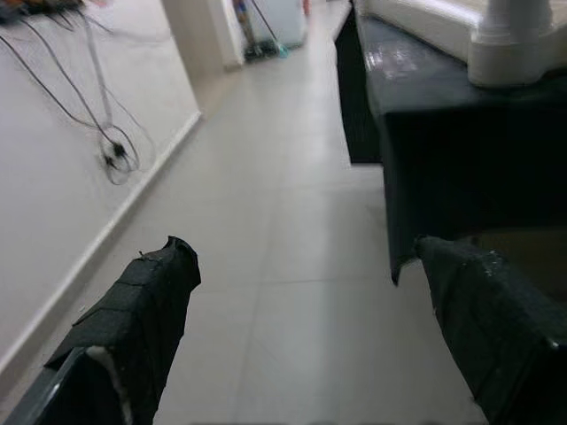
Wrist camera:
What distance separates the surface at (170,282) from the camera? 0.088 meters.
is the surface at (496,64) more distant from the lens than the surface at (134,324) Yes.
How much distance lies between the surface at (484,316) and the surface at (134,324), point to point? 0.070 meters.
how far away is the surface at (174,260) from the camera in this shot 0.092 meters.
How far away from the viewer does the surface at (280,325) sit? 0.980 meters.
